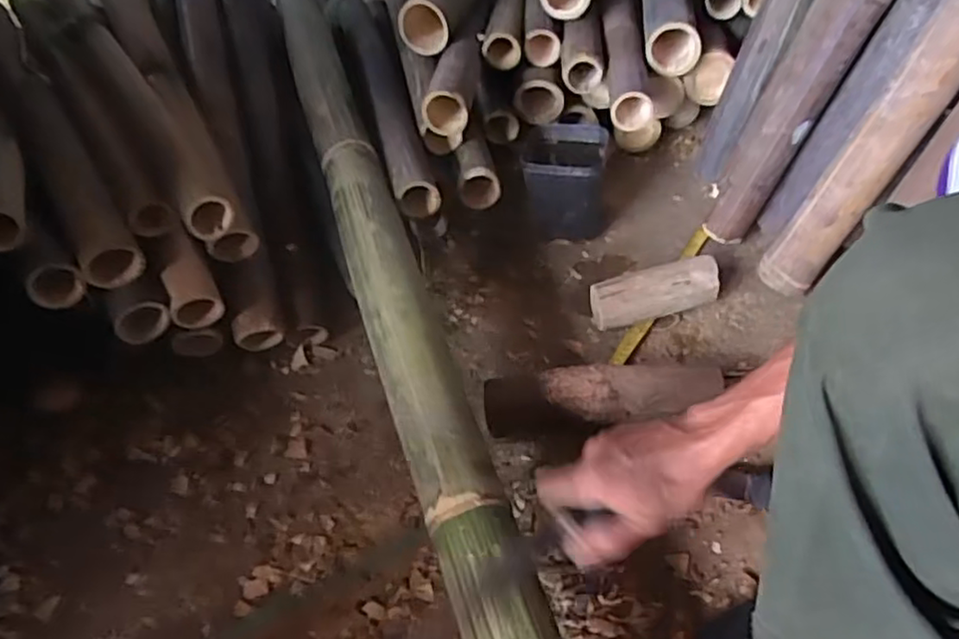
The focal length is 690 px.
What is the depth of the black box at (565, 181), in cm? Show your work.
Opposite edges: (566, 122), (566, 241)
Physical size ≈ 16.6 cm
Apparent size = 241 − 122 = 119 px
Distance from the camera = focal length × physical size ÷ apparent size = 690 × 16.6 ÷ 119 = 96.3 cm
